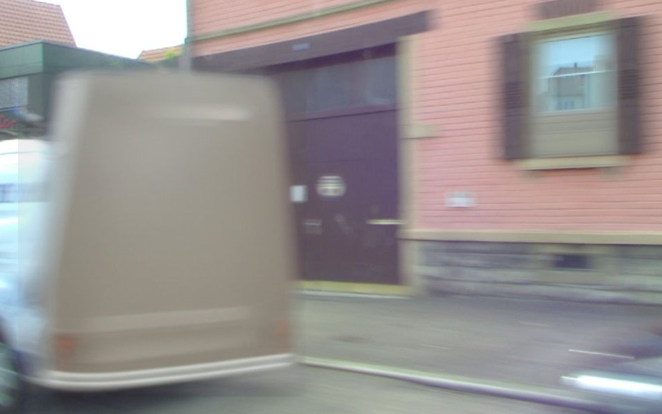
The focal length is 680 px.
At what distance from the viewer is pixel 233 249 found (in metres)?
5.81

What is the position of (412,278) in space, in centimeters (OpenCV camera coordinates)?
(117, 97, 951)

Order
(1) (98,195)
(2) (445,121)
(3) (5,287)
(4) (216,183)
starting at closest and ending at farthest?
(1) (98,195) → (3) (5,287) → (4) (216,183) → (2) (445,121)

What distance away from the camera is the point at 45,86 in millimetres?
28748

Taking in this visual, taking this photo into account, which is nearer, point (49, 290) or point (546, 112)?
point (49, 290)

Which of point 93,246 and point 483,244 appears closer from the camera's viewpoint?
point 93,246

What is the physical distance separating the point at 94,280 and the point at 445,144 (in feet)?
17.7

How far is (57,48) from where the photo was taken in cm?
2883

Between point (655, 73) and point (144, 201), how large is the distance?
562 cm

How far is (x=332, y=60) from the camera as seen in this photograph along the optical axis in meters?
10.6

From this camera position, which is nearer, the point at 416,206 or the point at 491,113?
the point at 491,113

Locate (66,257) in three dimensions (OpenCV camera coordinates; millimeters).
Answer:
(-1754, 327, 4947)

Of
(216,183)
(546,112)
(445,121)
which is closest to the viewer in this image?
(216,183)

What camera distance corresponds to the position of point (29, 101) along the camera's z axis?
29.2 m

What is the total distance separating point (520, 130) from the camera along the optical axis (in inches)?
328

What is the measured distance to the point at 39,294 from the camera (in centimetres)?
502

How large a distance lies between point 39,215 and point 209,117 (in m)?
7.16

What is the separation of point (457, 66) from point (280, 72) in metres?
3.44

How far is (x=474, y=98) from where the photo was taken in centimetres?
884

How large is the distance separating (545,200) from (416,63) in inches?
105

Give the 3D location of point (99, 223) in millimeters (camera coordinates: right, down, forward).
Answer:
(-1565, 113, 5011)

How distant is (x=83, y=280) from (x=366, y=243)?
5863 millimetres

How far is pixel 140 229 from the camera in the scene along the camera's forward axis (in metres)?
5.21
